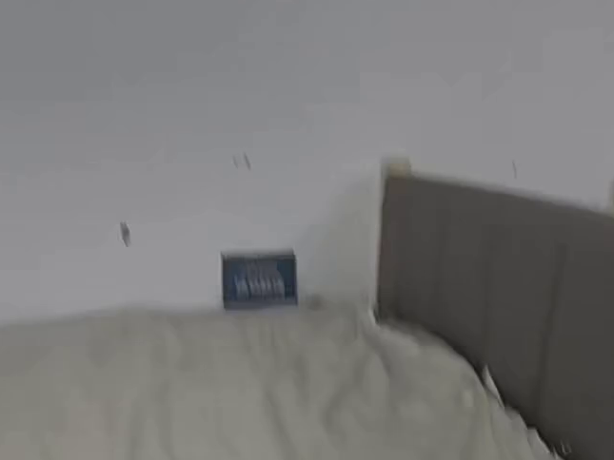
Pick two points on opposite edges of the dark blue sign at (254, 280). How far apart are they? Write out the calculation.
Physical size ≈ 18.2 cm
Endpoints: (221, 281), (296, 279)
Size in the image = sqrt((296 - 221)^2 + (281 - 279)^2) = 75 px
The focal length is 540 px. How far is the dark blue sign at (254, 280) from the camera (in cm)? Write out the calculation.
Depth = focal length * physical size / size in the image = 540 * 18.2 / 75 = 131.0 cm
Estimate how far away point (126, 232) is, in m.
1.222
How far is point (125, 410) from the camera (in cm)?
75.3
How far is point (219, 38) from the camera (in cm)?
113.8
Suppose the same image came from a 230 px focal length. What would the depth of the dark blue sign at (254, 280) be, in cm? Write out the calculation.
Depth = focal length * physical size / size in the image = 230 * 18.2 / 75 = 55.8 cm
